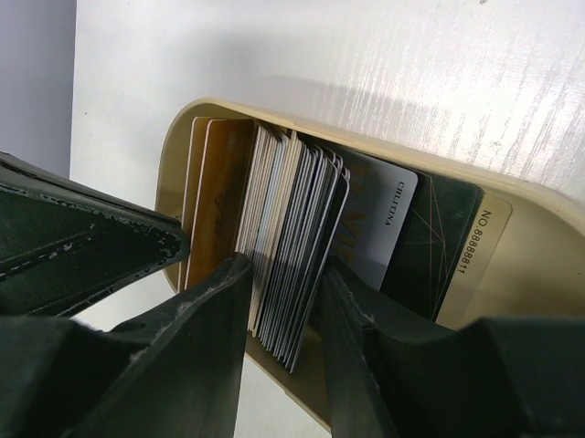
Compute the depth of the credit cards at (292, 210) in camera coordinates. Roughly is fine. Say it as you would aloud.
one hundred twenty-five millimetres
Compute the depth of the tan tray at (539, 237) in camera coordinates. Roughly is fine. Say it as you would aloud.
one hundred sixteen millimetres
Compute the depth of the spot at pixel (146, 183) in camera coordinates. Roughly is fine. Say it as you would aloud.
two hundred sixty-two millimetres
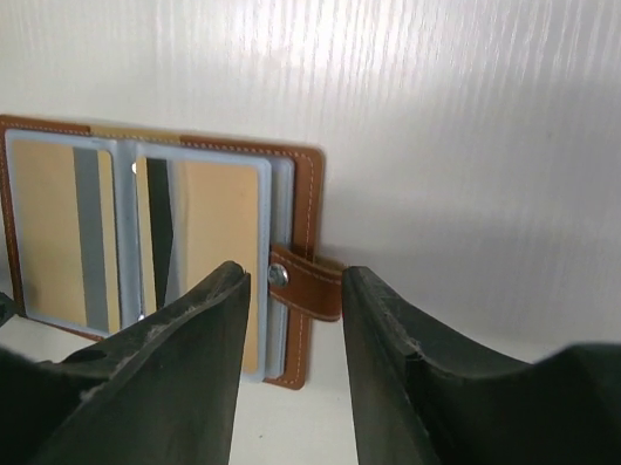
Compute the depth of the spot at pixel (72, 53) in camera coordinates. Roughly is fine. Say it as you would aloud.
one hundred eighty-eight millimetres
Compute the depth of the metal stud at (278, 275) in camera coordinates. Roughly is fine. Say it as you would aloud.
one hundred eighty-two millimetres
Compute the depth of the spot at pixel (116, 296) in camera coordinates. Roughly is fine. Say it as you would aloud.
two hundred fifteen millimetres
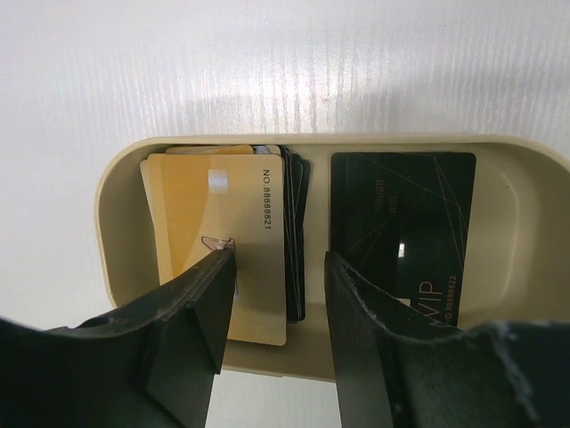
Compute the depth of the gold card at (215, 241) in camera coordinates. Roughly is fine. Say it as you would aloud.
one hundred fifty-five millimetres
Compute the depth of the black card at (401, 227) in camera coordinates. Roughly is fine. Say it as you would aloud.
one hundred fifty-nine millimetres
Compute the depth of the tan tray at (525, 232) in camera coordinates. Roughly is fine. Say it as you would aloud.
one hundred forty-eight millimetres
